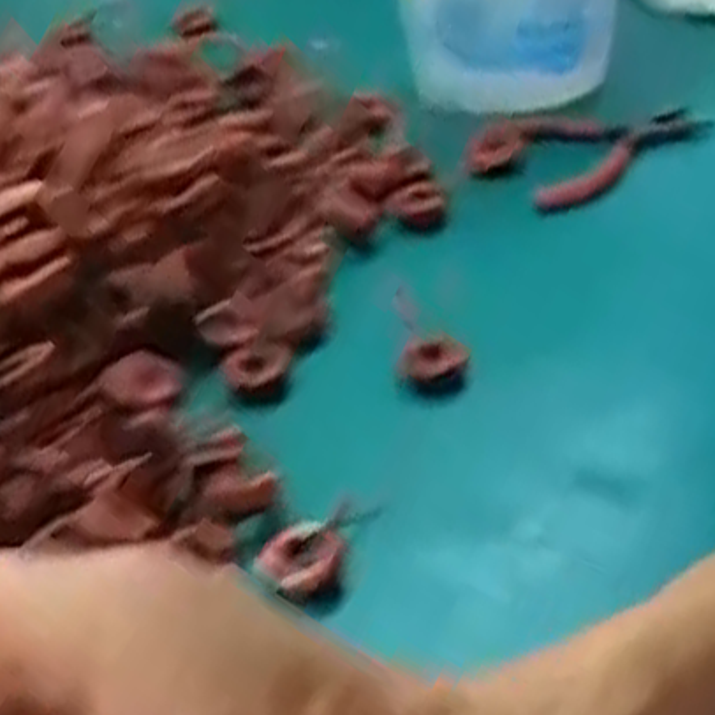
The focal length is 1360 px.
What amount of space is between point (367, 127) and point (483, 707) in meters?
0.467

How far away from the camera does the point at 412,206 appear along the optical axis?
64.4 cm

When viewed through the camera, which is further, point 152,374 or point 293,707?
point 152,374

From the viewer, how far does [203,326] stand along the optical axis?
57.0 centimetres

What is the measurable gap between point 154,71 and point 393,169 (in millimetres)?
152

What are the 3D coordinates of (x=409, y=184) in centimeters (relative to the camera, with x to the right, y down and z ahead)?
(2.5, -8.1, 64.5)

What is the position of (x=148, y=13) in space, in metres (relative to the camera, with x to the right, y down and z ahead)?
(-0.142, -0.235, 0.958)

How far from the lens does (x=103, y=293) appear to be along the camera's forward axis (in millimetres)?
553

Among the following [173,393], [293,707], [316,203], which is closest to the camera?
[293,707]

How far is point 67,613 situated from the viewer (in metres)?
0.246

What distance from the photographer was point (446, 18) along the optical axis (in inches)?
27.95

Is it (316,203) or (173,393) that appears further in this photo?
(316,203)

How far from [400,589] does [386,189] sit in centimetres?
24.0

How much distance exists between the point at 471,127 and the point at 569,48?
0.067 m

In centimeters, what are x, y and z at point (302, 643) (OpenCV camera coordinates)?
(-1.0, 5.2, 24.7)

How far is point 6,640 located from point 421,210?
0.424 m

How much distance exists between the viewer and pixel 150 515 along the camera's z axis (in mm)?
471

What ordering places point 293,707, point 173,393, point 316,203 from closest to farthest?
point 293,707
point 173,393
point 316,203

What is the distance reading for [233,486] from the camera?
486mm

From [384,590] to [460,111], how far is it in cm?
34.9

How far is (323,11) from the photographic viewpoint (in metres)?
0.887

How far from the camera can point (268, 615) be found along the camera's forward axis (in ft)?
0.821
